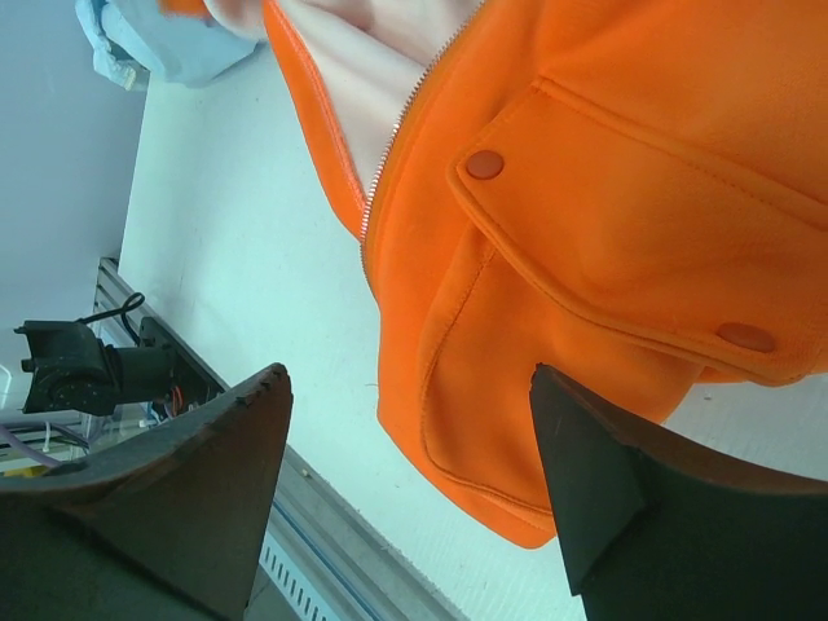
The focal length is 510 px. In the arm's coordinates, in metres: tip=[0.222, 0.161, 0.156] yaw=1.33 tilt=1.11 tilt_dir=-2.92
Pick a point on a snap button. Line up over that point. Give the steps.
Snap button: pixel (484, 164)
Going straight down, the gripper lands at: (599, 359)
Error right in the picture ≈ -0.020 m
Error up in the picture ≈ 0.086 m
Picture right, in the arm's axes = (cos(yaw), sin(yaw)) = (cos(1.33), sin(1.33)) = (0.238, 0.971)
Picture up, in the arm's axes = (-sin(yaw), cos(yaw)) = (-0.971, 0.238)
Move = error right × picture right + error up × picture up = -0.020 × (0.238, 0.971) + 0.086 × (-0.971, 0.238) = (-0.088, 0.001) m
New position = tip + move = (0.222, 0.161) + (-0.088, 0.001) = (0.134, 0.162) m
Length of the move = √((-0.088)² + 0.001²) = 0.088 m
Already lined up (within 0.02 m)? 0.088 ≥ 0.02, so no
